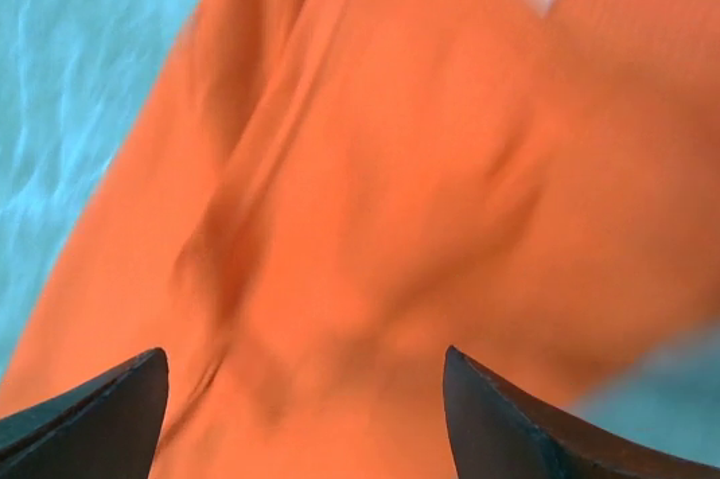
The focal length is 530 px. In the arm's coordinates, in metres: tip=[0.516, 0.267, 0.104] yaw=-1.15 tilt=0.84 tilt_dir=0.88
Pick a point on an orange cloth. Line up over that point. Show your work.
Orange cloth: pixel (372, 171)
Going straight down, the gripper lands at: (394, 316)
Gap right in the image ≈ -0.010 m
Gap up in the image ≈ 0.058 m
Image right, in the arm's axes = (cos(yaw), sin(yaw)) = (cos(-1.15), sin(-1.15)) = (0.408, -0.913)
Image up, in the arm's axes = (-sin(yaw), cos(yaw)) = (0.913, 0.408)
Move = gap right × image right + gap up × image up = -0.010 × (0.408, -0.913) + 0.058 × (0.913, 0.408) = (0.049, 0.033) m
Target = tip + move = (0.516, 0.267) + (0.049, 0.033) = (0.565, 0.300) m
Distance to move = √(0.049² + 0.033²) = 0.059 m
Lined up to begin with (within 0.02 m)? 0.059 ≥ 0.02, so no
